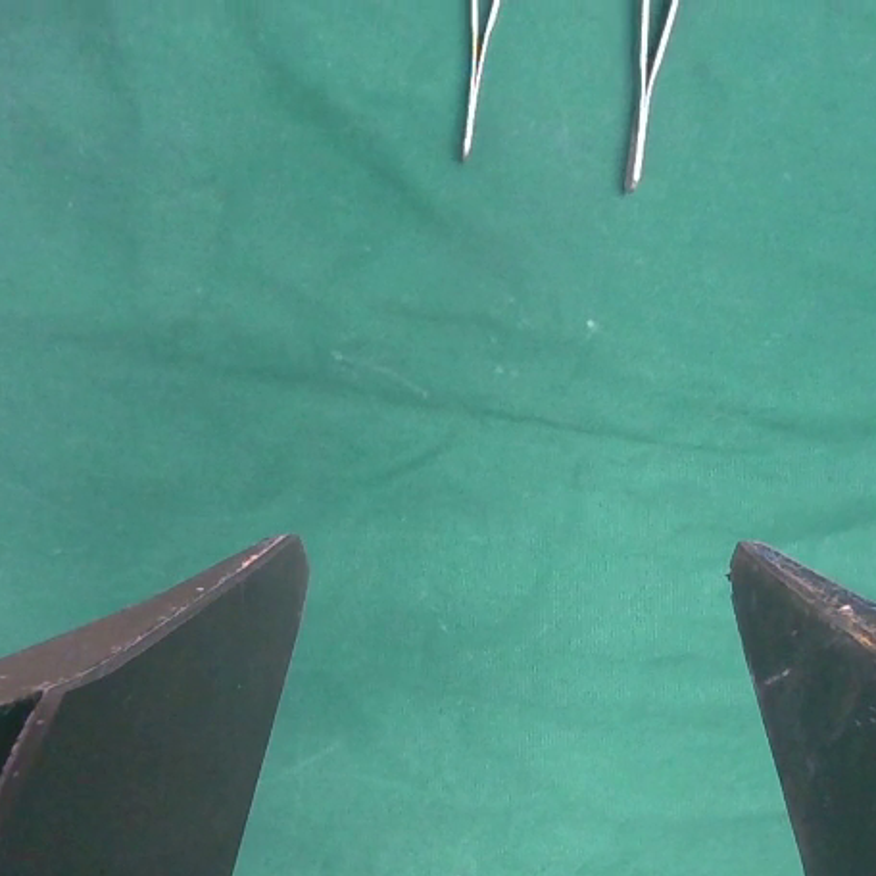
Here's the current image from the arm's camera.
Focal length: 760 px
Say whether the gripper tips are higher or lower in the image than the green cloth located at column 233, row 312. Lower
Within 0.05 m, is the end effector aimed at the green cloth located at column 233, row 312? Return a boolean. False
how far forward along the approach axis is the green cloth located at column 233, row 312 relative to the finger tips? Around 0.096 m
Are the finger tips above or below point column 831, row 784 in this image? Above
